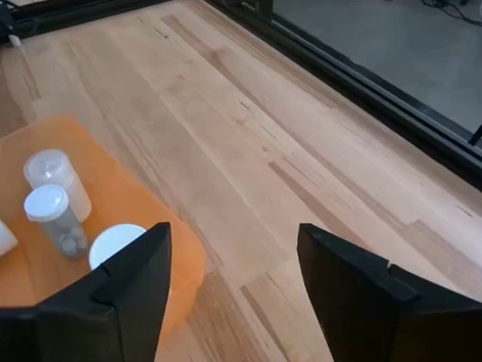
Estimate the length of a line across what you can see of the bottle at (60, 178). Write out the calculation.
Actual size ≈ 5.7 cm
Edges: (30, 157), (90, 200)
Apparent size = √((90 − 30)² + (200 − 157)²) = 74 px
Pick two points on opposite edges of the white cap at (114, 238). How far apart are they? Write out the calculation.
Actual size ≈ 2.9 cm
Edges: (89, 257), (134, 224)
Apparent size = √((134 − 89)² + (257 − 224)²) = 56 px
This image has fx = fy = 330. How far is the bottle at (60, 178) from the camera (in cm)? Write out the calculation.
Distance = focal length × actual size / apparent size = 330 × 5.7 / 74 = 25.4 cm
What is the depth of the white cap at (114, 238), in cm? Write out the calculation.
Distance = focal length × actual size / apparent size = 330 × 2.9 / 56 = 17.1 cm
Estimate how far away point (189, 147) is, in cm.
33.4
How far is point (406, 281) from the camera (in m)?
0.067
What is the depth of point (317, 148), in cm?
32.7
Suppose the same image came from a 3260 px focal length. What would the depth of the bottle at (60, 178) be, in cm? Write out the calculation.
Distance = focal length × actual size / apparent size = 3260 × 5.7 / 74 = 251.1 cm
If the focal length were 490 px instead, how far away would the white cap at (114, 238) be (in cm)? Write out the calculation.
Distance = focal length × actual size / apparent size = 490 × 2.9 / 56 = 25.4 cm
